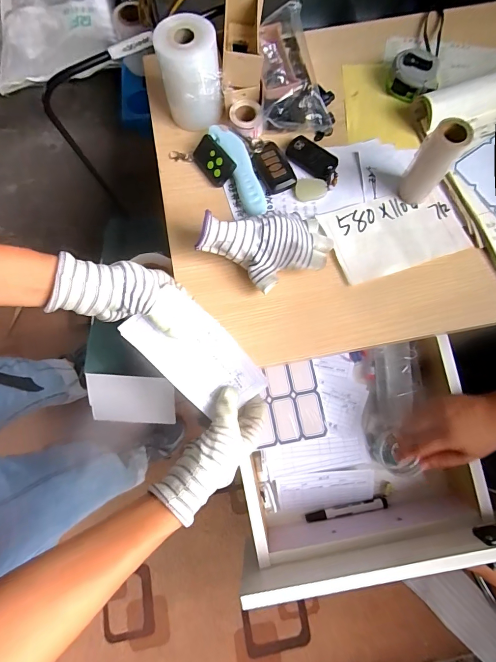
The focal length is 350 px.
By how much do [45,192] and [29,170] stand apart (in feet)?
0.396

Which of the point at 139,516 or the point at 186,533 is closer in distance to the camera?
the point at 139,516

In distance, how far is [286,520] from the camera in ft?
1.868

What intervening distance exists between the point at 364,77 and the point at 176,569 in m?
1.269

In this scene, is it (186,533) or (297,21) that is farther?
(186,533)

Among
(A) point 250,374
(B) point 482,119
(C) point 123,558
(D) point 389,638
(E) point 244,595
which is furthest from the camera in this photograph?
(D) point 389,638

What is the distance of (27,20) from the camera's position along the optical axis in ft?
4.210

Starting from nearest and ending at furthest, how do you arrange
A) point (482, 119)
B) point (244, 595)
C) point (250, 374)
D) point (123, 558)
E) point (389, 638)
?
point (123, 558)
point (250, 374)
point (244, 595)
point (482, 119)
point (389, 638)

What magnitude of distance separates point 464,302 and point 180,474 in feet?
1.249

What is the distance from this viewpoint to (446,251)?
1.442ft

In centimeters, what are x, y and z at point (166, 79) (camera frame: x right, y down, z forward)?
(-9.9, -30.6, 42.7)

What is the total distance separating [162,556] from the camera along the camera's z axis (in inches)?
41.63

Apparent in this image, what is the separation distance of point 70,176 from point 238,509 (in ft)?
4.191

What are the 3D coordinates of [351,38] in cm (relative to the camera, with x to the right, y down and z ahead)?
(15.6, -44.1, 53.0)

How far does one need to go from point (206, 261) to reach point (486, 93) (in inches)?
16.95

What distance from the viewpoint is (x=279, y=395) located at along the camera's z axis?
0.536 m

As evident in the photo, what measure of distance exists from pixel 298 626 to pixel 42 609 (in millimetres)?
1021

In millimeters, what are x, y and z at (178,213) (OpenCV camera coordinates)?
(-93, -157, 467)

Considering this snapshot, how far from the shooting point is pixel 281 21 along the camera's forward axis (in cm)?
47.4

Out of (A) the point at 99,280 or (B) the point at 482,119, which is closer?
(A) the point at 99,280

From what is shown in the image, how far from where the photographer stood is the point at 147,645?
0.983 meters

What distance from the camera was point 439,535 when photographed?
0.477 meters

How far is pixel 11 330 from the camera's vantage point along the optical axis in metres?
1.168
